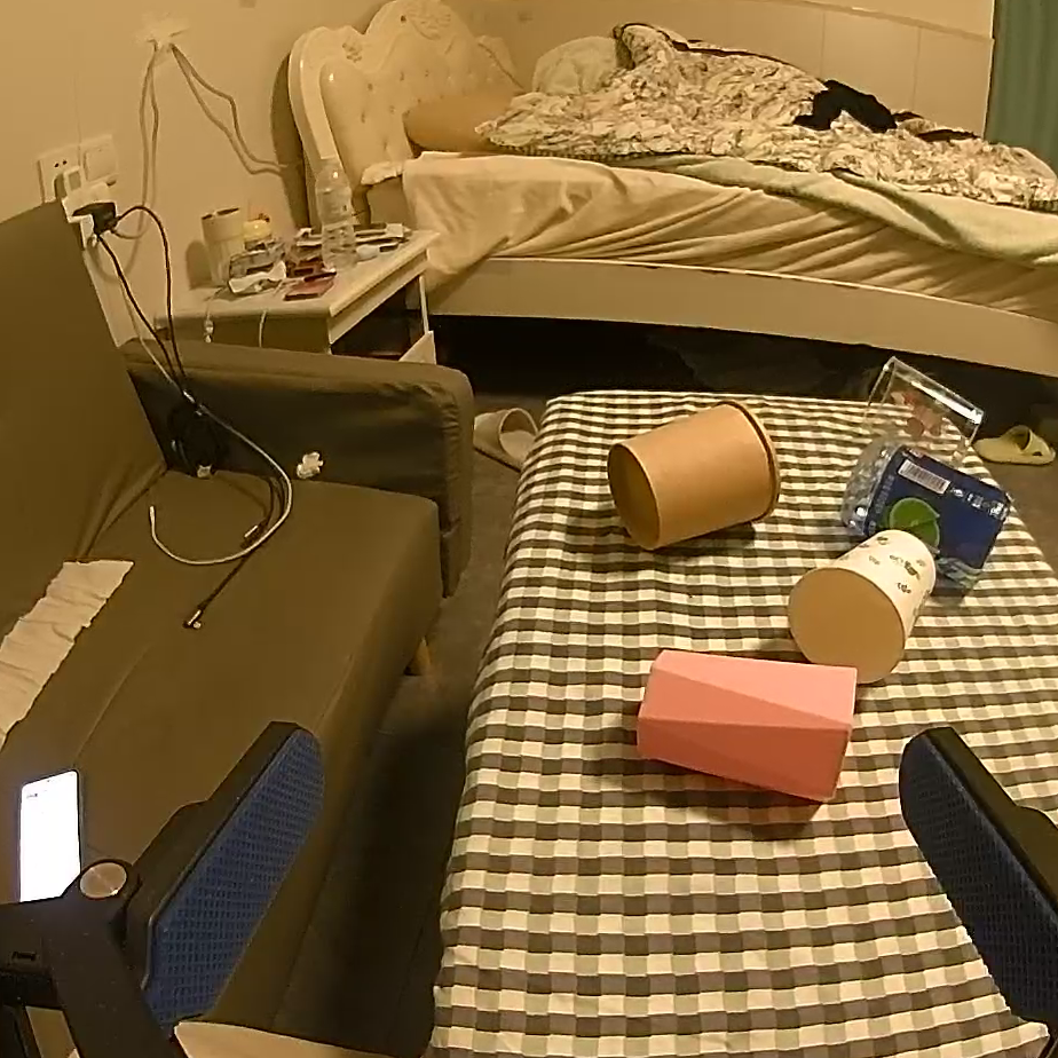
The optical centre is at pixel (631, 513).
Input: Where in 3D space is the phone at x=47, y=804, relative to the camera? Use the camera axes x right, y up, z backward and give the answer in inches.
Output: [-20.4, -9.9, -18.0]
